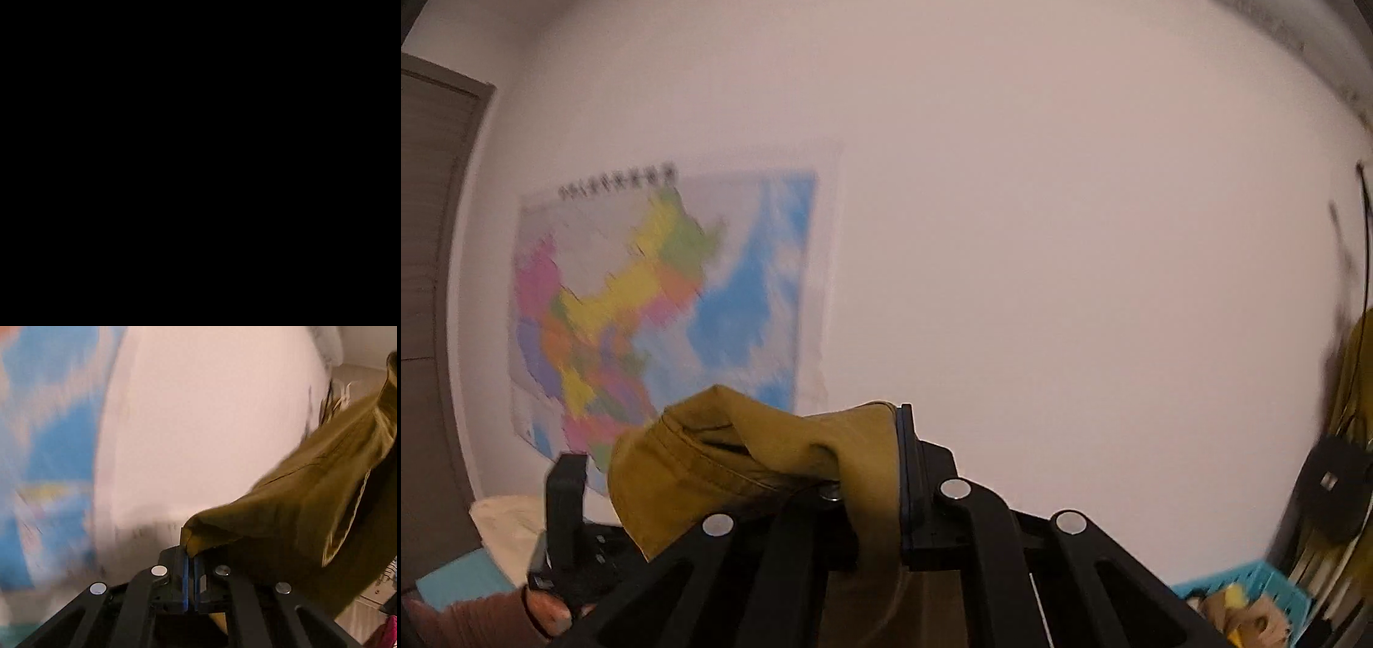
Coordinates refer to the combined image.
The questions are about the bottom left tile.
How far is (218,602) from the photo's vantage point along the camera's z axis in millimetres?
69

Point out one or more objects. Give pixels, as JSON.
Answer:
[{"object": "pale low cabinet", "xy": [378, 598]}]

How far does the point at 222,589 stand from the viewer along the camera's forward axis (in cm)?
7.6

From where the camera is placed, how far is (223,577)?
7.8 cm

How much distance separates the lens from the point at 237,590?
6.7cm

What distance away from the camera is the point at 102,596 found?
0.199 feet

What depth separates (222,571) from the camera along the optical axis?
0.082 metres
